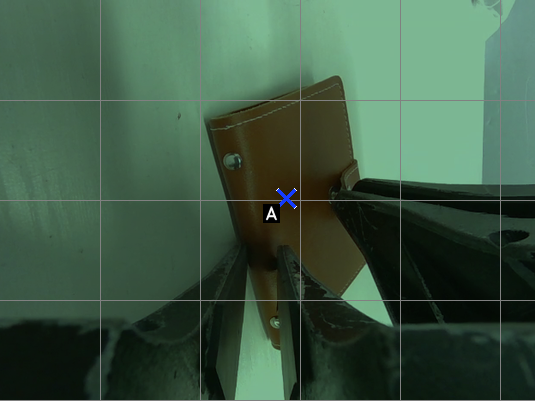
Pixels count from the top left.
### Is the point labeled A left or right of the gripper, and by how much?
1.2 cm to the right

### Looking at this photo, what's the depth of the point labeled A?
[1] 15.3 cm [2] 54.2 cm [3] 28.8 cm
1

